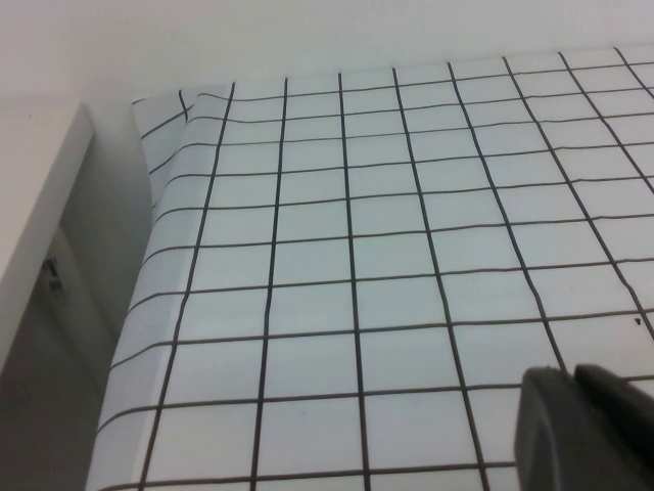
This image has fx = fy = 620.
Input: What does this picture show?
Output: A white surface covered with a grid of dark lines, with a pale wall behind it, a light-colored piece of furniture on the left, and part of a dark object in the lower right corner.
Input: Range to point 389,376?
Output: The camera is separated from point 389,376 by 31.2 cm.
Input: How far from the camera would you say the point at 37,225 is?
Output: The distance between the camera and the point at 37,225 comes out to 44.7 cm.
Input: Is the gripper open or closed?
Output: Can't tell from this view
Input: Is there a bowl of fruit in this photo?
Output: No, there is no bowl of fruit in view.
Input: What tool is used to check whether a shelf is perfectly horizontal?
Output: A spirit level
